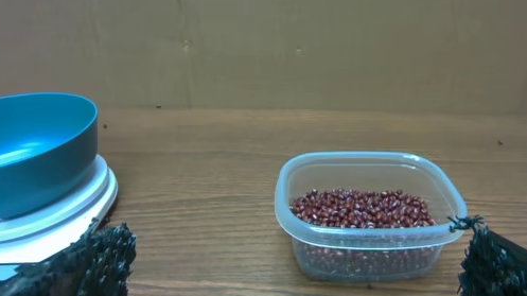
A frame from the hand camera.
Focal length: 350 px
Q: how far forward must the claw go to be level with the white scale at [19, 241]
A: 15.4 cm
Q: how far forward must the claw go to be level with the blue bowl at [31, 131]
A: 28.0 cm
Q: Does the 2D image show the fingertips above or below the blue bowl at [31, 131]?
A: Below
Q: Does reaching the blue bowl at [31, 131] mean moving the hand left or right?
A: Left
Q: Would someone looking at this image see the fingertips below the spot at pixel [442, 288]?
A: No
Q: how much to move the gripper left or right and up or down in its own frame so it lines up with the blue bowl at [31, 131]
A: 31.6 cm left, 10.6 cm down
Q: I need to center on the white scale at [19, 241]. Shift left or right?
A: Left
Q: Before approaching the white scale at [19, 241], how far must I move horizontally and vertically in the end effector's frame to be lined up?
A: 24.9 cm left, 15.1 cm down
